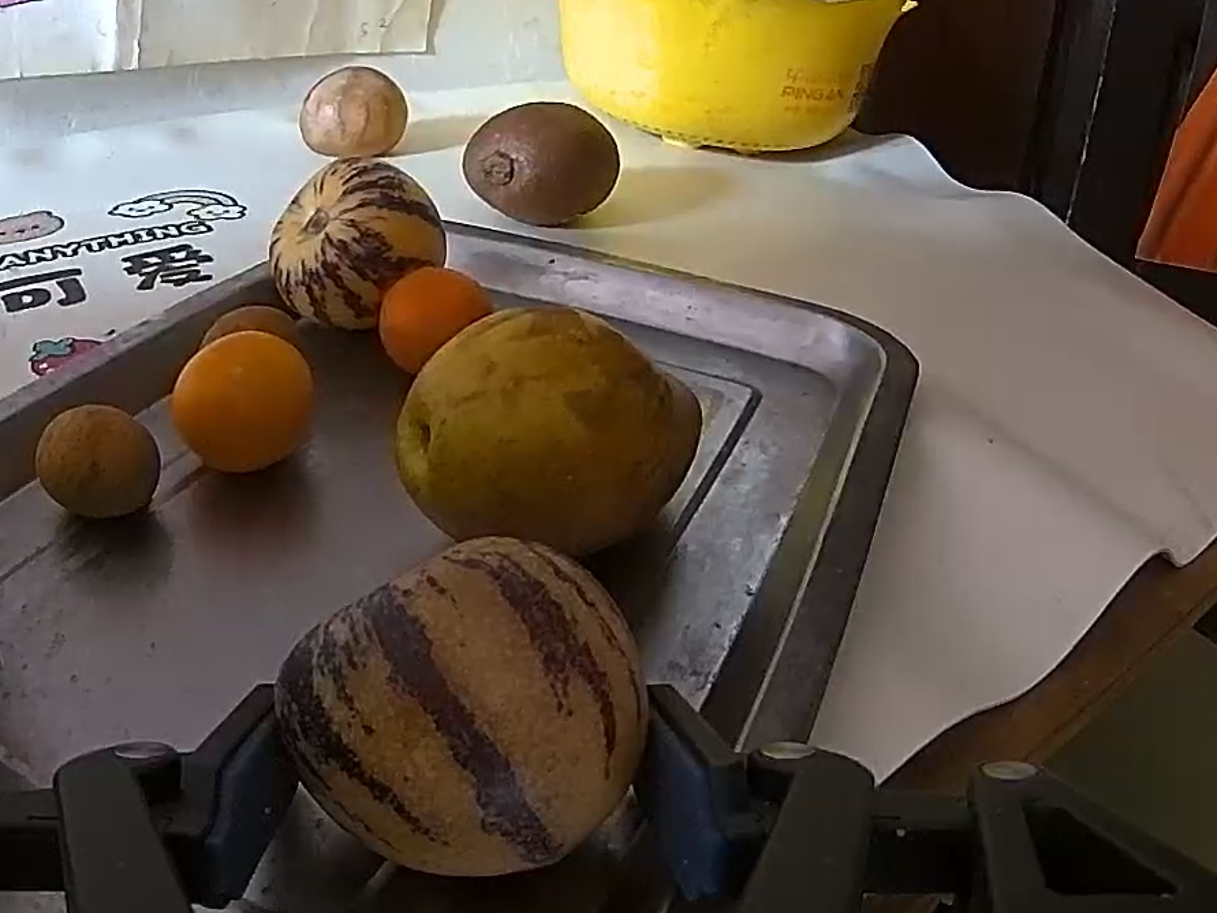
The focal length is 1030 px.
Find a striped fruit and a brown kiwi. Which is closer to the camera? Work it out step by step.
Striped fruit: at (466, 714), depth ≈ 11.3 cm
Brown kiwi: at (541, 159), depth ≈ 37.4 cm
Compare the depths: 11.3 < 37.4
Closer to the camera: striped fruit
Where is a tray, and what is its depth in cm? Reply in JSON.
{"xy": [140, 628], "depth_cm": 19.6}
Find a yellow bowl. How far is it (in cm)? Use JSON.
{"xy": [663, 47], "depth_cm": 45.7}
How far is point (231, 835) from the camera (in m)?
0.10
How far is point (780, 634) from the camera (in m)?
0.18
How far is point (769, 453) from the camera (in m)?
0.26
